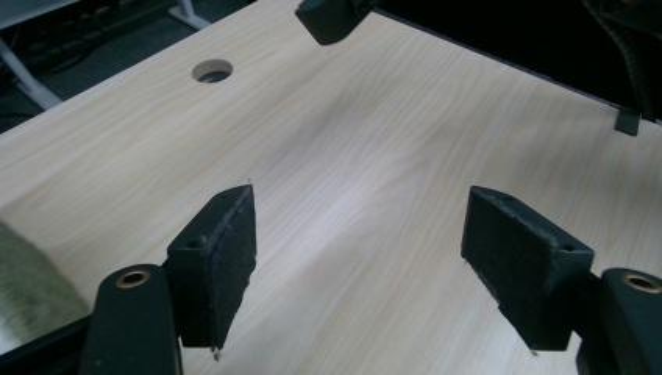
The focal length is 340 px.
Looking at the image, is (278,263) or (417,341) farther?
(278,263)

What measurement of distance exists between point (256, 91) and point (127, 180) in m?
0.170

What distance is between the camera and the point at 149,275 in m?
0.064

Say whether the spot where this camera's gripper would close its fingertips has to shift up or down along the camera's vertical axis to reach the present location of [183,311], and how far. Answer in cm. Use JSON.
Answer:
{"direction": "down", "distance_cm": 1.9}

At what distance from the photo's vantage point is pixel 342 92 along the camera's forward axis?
15.78 inches

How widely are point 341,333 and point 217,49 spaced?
384mm

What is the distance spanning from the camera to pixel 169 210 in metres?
0.298

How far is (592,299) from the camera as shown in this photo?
0.066 m

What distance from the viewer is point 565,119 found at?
0.384m

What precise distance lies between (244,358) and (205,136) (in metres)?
0.220

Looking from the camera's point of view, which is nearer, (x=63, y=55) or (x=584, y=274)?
(x=584, y=274)

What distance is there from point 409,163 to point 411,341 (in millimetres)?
168

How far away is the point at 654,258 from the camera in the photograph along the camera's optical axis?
0.930 ft

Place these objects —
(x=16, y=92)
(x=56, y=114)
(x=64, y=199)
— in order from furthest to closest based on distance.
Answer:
(x=16, y=92), (x=56, y=114), (x=64, y=199)

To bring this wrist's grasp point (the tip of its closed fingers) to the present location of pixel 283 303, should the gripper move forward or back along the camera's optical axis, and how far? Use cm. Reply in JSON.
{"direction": "forward", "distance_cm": 14.0}

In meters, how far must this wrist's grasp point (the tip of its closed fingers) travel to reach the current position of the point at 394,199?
0.206

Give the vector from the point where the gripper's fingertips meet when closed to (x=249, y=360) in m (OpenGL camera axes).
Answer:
(-0.066, -0.112, -0.117)

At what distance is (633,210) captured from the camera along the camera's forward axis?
1.025 ft

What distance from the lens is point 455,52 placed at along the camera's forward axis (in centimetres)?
46.0

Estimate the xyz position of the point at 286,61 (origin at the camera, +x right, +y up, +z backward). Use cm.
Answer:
(-5.5, 16.1, -43.5)

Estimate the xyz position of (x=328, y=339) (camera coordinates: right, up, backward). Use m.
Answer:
(-0.001, -0.109, -0.239)

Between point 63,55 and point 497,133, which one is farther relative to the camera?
point 63,55

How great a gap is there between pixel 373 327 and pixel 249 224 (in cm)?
18.8

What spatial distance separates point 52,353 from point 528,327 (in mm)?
92

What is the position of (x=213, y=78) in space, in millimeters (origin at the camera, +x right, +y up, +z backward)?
(-145, 135, -421)

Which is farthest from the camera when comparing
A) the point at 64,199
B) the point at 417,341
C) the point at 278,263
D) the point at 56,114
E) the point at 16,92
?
the point at 16,92

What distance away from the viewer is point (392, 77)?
0.422 meters
